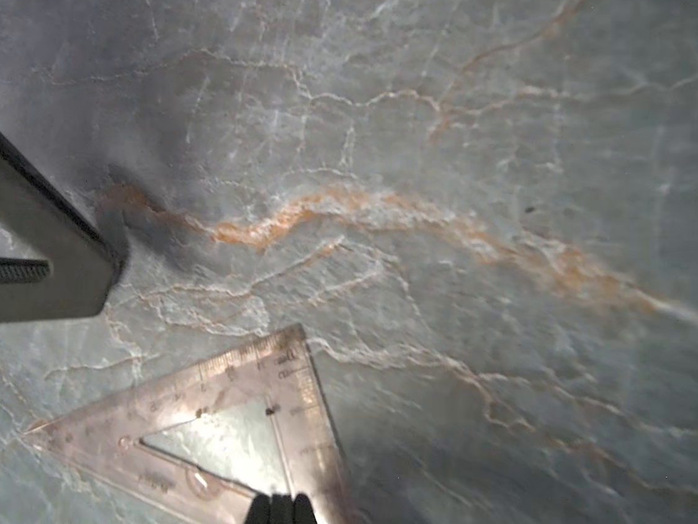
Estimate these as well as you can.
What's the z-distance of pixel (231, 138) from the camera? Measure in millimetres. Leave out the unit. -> 133
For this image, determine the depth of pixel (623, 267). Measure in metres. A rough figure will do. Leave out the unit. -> 0.10
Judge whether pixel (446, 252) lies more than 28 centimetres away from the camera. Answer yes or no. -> no
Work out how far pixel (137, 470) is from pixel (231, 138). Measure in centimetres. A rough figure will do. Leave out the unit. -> 11
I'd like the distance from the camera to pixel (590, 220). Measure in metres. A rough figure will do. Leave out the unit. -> 0.11
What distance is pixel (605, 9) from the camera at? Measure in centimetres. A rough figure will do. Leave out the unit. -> 11
